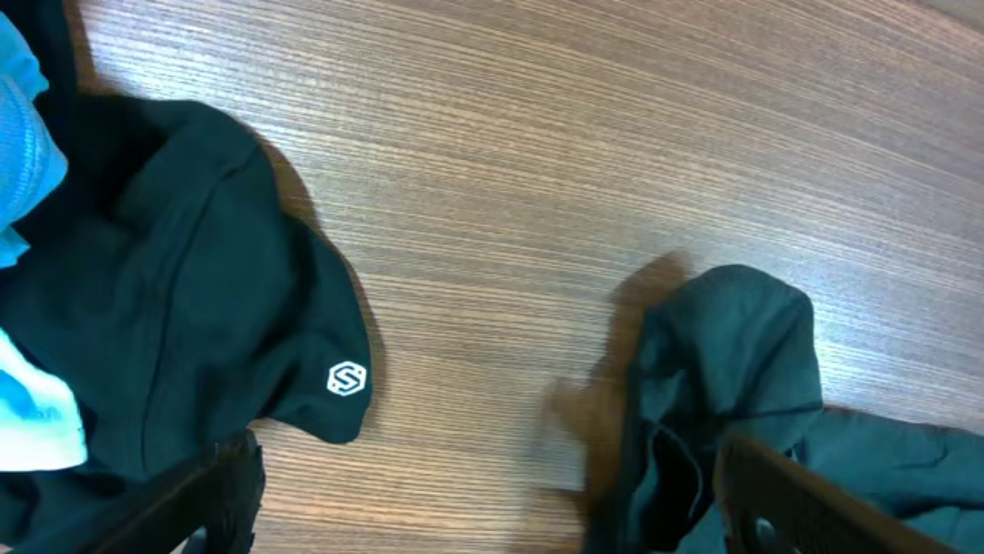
(1) Along the approach direction, how far must the gripper still advance to reach the logo? Reply in plain English.
Solution: About 13 centimeters.
(2) Find the depth of the dark fabric at 723,371. Reply in plain English.
Solution: Approximately 26 centimeters.
(3) Relative to my fingertips, how far to the side is the logo? Reply in plain English.
Solution: 7 centimeters left.
(4) left or right for the dark fabric at 723,371
Reply in plain English.
Solution: Right, I think.
